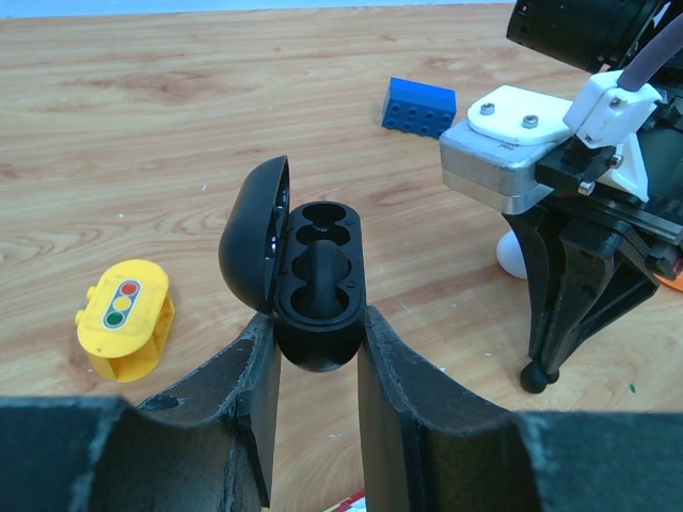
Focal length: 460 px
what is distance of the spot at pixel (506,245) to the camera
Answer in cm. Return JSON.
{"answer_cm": 34.6}
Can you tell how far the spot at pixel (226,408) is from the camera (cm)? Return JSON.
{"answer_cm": 6.9}
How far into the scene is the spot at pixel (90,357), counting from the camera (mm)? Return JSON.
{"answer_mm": 235}
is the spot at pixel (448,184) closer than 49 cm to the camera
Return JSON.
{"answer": true}
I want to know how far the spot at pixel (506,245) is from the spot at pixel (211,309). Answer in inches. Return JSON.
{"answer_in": 8.5}
